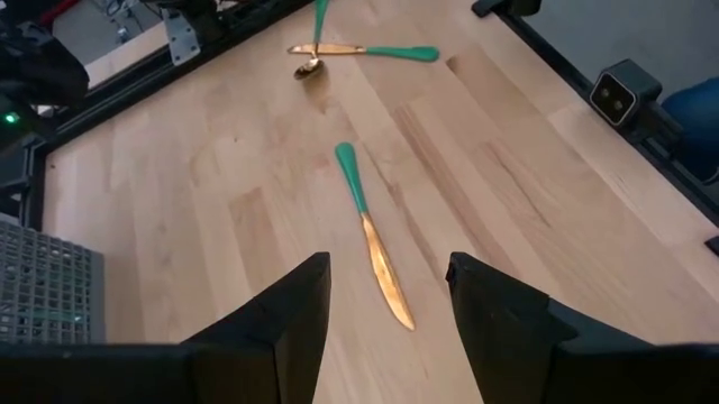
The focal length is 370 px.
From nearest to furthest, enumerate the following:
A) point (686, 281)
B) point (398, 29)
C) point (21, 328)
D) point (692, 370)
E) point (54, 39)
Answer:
point (692, 370) → point (686, 281) → point (21, 328) → point (54, 39) → point (398, 29)

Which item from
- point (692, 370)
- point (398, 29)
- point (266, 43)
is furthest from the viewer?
point (266, 43)

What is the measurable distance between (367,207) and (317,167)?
0.287 ft

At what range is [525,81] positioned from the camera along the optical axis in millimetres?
413

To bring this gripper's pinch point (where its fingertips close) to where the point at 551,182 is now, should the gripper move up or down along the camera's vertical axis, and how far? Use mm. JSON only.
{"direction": "up", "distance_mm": 43}

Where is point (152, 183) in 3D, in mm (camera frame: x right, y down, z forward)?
(-296, -32, 510)

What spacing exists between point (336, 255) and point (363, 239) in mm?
33

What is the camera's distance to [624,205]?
1.086 feet

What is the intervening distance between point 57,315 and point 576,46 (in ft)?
2.126

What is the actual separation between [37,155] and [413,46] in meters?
0.627

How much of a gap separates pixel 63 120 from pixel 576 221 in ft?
2.539

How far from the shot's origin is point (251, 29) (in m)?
0.582

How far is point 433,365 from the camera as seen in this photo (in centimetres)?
32.1

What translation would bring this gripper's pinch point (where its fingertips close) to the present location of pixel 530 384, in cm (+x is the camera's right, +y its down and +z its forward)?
(2.2, 1.5, -4.0)

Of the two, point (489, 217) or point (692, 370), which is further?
point (489, 217)

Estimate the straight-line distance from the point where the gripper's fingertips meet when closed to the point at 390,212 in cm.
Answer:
28.5

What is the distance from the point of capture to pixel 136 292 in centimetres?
44.2

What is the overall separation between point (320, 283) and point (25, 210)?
0.670 meters

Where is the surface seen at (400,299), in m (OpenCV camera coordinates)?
(0.037, 0.090, 0.352)

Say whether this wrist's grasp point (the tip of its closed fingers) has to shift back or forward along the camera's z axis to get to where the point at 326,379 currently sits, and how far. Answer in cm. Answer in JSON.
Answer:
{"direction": "forward", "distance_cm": 23.1}

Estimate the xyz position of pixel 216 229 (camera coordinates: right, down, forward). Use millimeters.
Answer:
(-180, 29, 448)

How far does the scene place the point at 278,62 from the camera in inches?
21.33

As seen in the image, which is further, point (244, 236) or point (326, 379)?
point (244, 236)

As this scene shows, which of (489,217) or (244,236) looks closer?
(489,217)

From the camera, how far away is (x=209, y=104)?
0.546m

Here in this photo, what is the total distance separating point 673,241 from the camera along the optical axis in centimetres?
30.9

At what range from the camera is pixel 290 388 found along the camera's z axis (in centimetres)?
6.5
